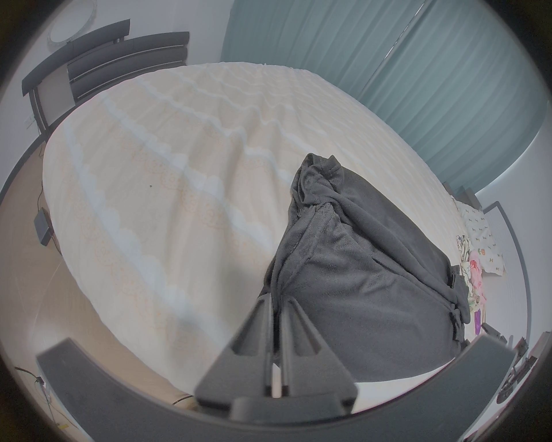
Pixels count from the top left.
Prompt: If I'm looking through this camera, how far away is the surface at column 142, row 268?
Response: 3.0 inches from the camera.

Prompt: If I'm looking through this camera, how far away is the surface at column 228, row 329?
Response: 3.1 inches from the camera.

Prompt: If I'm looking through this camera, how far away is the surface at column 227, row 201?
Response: 4.7 inches from the camera.

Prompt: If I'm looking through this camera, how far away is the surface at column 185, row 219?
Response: 4.0 inches from the camera.

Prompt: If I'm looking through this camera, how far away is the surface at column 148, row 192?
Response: 3.8 inches from the camera.

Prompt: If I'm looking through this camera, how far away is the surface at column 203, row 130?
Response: 5.9 inches from the camera.

